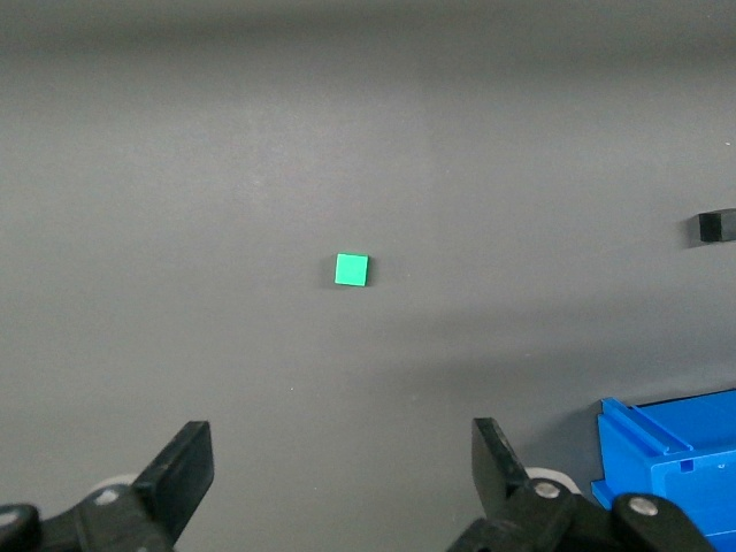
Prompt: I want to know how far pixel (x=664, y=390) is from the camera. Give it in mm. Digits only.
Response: 584

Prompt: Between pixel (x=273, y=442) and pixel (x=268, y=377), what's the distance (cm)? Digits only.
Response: 8.9

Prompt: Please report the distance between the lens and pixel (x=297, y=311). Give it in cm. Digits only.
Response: 56.9

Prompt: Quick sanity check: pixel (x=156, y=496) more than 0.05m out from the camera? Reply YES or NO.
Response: YES

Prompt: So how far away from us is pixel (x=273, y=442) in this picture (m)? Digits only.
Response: 0.591

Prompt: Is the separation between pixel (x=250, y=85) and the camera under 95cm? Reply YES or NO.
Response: YES

